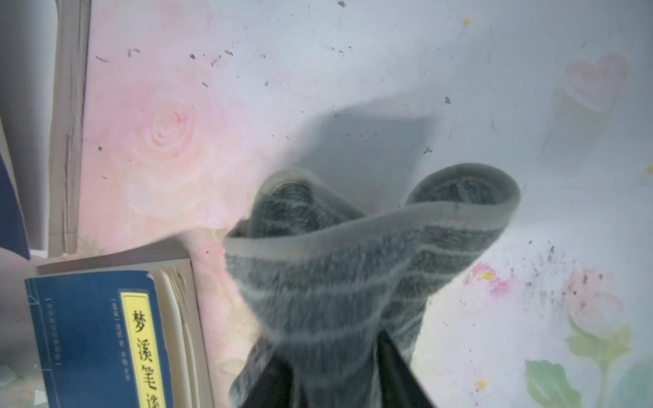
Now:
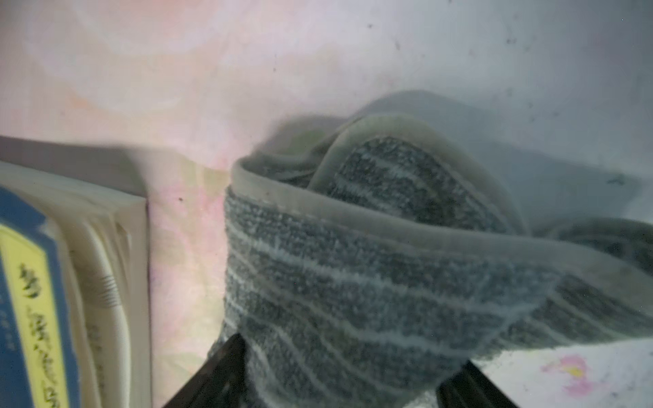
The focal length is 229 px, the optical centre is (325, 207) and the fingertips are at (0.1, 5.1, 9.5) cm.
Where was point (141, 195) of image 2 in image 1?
[187, 257]
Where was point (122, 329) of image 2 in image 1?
[189, 341]
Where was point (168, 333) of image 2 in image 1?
[215, 346]
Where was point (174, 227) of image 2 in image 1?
[206, 270]
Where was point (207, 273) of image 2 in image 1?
[230, 293]
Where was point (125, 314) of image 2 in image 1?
[189, 330]
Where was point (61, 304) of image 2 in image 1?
[157, 327]
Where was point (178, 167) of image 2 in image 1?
[203, 234]
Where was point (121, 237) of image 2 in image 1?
[180, 279]
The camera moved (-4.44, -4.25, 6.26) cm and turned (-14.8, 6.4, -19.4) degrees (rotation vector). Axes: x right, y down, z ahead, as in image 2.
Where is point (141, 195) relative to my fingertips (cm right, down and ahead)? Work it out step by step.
In image 1: (187, 257)
Lens distortion: small, but non-square pixels can throw off triangulation
Depth by eye ≈ 9.7 cm
Right of the camera = (x - centre x) × depth / focal length = (141 - 325) × 9.7 / 229 = -7.8 cm
Down from the camera = (y - centre y) × depth / focal length = (195 - 207) × 9.7 / 229 = -0.5 cm
From the fingertips = (right, down, depth) - fingertips = (-7.8, -0.5, 9.7) - (0.1, 5.1, 9.5) = (-7.9, -5.6, 0.2) cm
Is that point where the fingertips would close? no
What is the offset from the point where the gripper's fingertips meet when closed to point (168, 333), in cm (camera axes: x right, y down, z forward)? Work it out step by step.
In image 1: (215, 346)
Lens distortion: small
With the camera's turn undone = (215, 346) rotated by (14.8, -6.4, 19.4) degrees = (164, 237)
Parallax in y = 237 - 333 = -96 px
Pixels from centre = 237 - 207 = 30 px
Depth = (focal length × move down - pixels from centre × move ahead) / parallax = (229 × (-4.25) - 30 × 6.26) / (-96) = (-973.25 - 187.8) / (-96) = -1161.05 / (-96) = 12.1 cm
Right of the camera ≈ -8.4 cm
Down from the camera ≈ 6.2 cm
From the fingertips = (right, down, depth) - fingertips = (-8.4, 6.2, 12.1) - (0.1, 5.1, 9.5) = (-8.5, 1.1, 2.6) cm
Is that point where the fingertips would close? no
